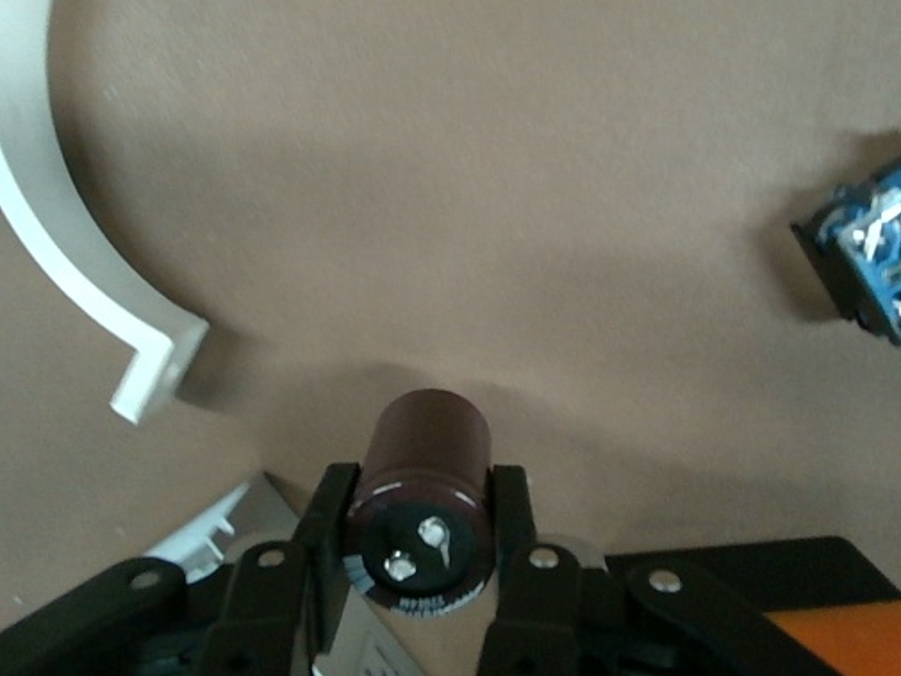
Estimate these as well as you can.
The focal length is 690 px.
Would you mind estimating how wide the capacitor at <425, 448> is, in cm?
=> 2.6
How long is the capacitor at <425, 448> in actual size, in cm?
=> 4.9
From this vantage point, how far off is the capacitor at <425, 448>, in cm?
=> 13.9
